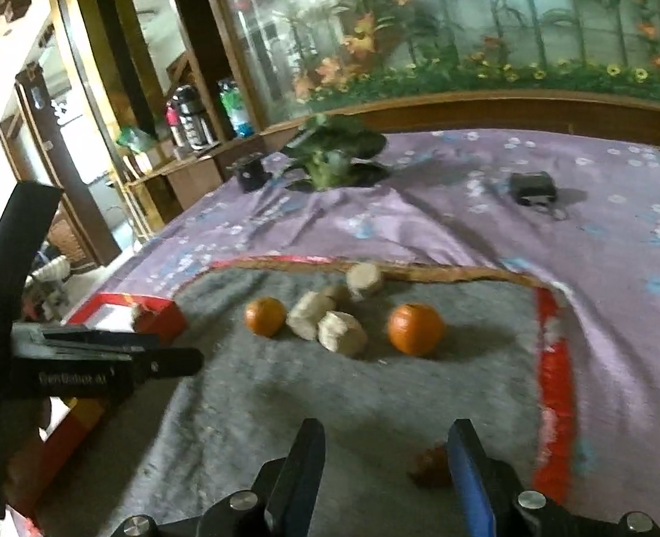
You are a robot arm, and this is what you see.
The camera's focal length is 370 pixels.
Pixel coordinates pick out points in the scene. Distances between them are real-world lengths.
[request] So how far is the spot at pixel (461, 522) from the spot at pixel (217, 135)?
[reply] Looks like 75.5 in.
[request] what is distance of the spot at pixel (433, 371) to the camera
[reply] Approximately 8.4 in.
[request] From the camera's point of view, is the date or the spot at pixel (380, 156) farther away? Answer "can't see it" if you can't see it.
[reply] That would be the spot at pixel (380, 156).
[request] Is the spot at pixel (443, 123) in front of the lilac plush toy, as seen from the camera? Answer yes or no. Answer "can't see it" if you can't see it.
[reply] can't see it
